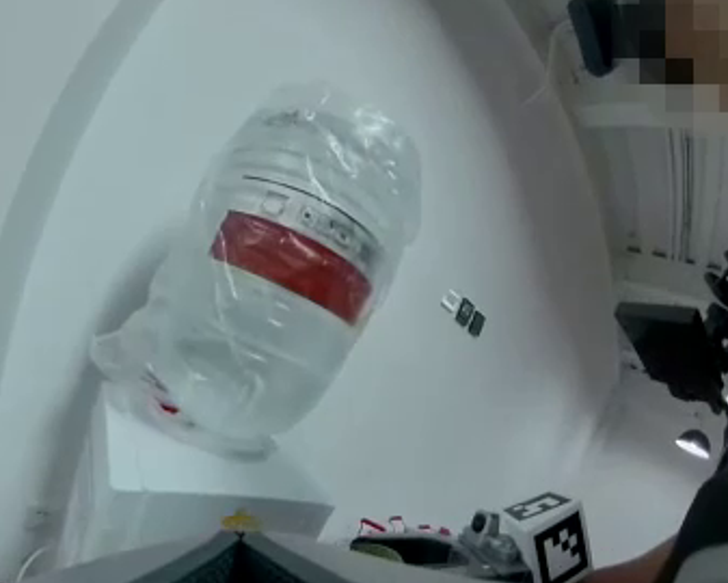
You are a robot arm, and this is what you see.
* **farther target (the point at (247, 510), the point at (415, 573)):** point at (247, 510)
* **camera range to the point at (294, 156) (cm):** 36.6
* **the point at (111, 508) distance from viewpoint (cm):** 17.3
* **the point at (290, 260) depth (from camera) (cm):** 34.3
